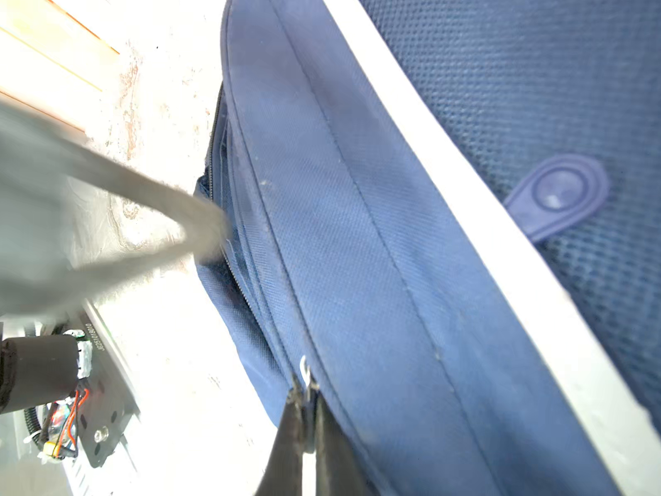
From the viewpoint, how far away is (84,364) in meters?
0.27

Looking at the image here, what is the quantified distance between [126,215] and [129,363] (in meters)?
0.15

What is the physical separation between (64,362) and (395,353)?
0.34m

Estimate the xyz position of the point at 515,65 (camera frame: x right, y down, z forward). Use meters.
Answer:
(0.045, -0.042, 0.071)

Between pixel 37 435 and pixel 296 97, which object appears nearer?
pixel 296 97

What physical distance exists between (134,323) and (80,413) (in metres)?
0.10

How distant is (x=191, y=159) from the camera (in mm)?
274

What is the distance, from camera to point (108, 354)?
0.901 ft

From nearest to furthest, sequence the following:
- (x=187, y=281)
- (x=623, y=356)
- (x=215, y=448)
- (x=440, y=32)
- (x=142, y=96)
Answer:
(x=623, y=356)
(x=440, y=32)
(x=215, y=448)
(x=187, y=281)
(x=142, y=96)

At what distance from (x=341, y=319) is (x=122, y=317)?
304 millimetres

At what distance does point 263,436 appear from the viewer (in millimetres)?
194

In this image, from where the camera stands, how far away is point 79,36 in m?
0.38

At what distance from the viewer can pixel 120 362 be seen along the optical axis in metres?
0.27

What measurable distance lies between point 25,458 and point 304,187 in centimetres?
48.5

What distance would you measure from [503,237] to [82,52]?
1.975ft

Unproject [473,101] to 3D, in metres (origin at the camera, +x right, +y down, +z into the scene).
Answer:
(0.037, -0.036, 0.075)

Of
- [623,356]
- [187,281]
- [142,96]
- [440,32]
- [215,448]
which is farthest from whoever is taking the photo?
[142,96]

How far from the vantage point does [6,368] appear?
213mm

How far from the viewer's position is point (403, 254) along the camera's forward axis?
0.08 meters

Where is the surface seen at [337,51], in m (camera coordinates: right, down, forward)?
(0.002, -0.064, 0.096)

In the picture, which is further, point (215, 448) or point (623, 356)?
point (215, 448)

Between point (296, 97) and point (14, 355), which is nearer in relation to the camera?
point (296, 97)

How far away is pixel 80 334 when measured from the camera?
0.938 ft
